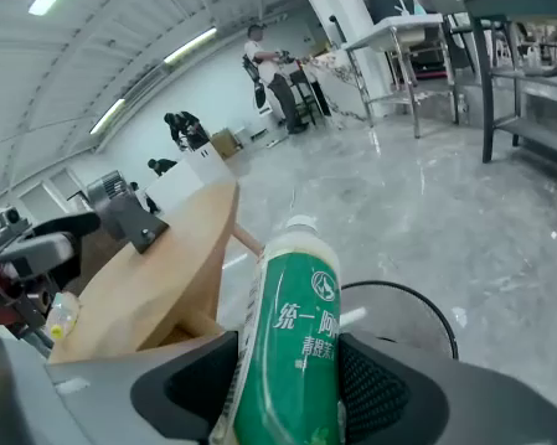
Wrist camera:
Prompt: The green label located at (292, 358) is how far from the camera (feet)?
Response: It's roughly 0.2ft from the lens.

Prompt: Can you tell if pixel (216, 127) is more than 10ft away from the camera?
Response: Yes.

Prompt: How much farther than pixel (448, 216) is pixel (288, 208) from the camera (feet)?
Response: Something like 1.9ft.

